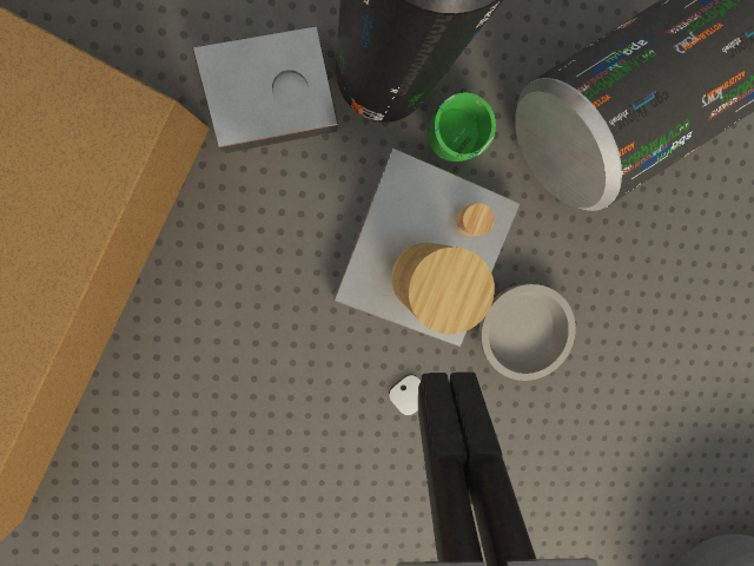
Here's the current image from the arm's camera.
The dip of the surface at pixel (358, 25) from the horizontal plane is 90°.
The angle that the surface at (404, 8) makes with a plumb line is 1°.
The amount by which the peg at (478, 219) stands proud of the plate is 1.3 cm.
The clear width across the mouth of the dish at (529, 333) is 5.0 cm.
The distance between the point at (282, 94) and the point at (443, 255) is 12.1 cm.
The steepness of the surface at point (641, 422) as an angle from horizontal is 0°.
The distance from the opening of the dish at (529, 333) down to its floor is 1.2 cm.
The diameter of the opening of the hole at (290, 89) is 1.9 cm.
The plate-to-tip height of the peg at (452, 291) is 5.1 cm.
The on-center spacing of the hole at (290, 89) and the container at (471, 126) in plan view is 9.3 cm.
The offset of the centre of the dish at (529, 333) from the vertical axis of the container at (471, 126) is 12.4 cm.
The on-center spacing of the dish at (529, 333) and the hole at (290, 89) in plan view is 19.0 cm.
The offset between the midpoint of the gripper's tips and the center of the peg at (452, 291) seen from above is 3.5 cm.
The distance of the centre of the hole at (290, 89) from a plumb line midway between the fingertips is 14.3 cm.
